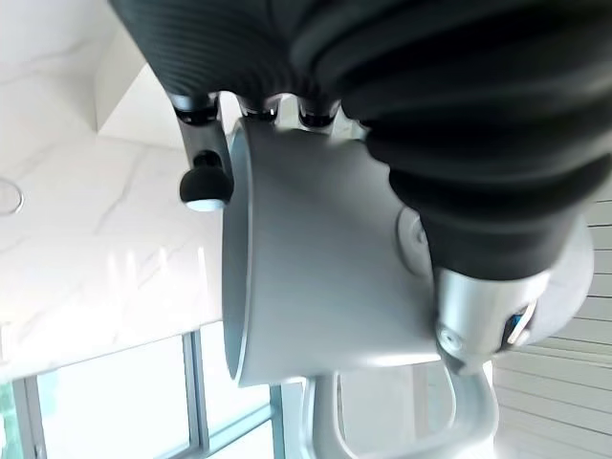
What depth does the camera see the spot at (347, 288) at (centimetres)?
around 8.3 cm
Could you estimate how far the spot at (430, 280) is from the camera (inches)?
around 3.6 in
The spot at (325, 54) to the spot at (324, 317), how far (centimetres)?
around 6.3 cm
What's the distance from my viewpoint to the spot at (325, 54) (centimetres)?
around 5.6 cm
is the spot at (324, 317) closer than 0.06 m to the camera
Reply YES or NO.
NO
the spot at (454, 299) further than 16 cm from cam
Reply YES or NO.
NO
